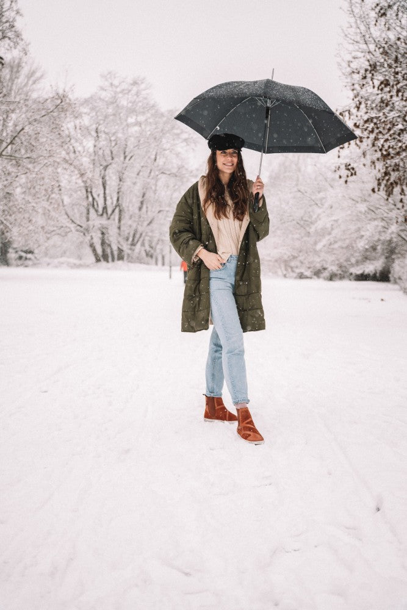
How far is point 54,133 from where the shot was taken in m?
17.4

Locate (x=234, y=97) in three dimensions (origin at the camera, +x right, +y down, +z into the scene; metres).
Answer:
(0.23, -1.56, 3.05)

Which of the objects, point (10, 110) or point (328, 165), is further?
point (328, 165)

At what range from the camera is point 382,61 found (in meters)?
7.50

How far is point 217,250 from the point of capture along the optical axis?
3.01m

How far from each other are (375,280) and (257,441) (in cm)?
2386

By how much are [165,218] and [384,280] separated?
17635mm

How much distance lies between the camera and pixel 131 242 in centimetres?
3369

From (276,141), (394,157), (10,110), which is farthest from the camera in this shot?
(10,110)

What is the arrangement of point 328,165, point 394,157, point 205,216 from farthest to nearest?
point 328,165, point 394,157, point 205,216

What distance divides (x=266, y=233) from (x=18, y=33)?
1543cm

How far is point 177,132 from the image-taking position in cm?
3159

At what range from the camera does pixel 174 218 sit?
3047 mm

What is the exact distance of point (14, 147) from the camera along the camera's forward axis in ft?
57.0

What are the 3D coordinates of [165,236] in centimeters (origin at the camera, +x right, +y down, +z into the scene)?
(-344, -613, 3616)

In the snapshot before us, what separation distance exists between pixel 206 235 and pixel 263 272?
35.7m

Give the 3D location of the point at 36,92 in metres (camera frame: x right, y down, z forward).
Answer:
(-8.47, -10.77, 20.50)

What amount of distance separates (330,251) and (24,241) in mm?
19101

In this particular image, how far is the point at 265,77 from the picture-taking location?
3285 mm

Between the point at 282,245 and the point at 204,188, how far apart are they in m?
28.7

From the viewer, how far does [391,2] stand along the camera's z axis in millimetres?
7227

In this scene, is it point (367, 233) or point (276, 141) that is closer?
point (276, 141)

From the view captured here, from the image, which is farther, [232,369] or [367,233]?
[367,233]
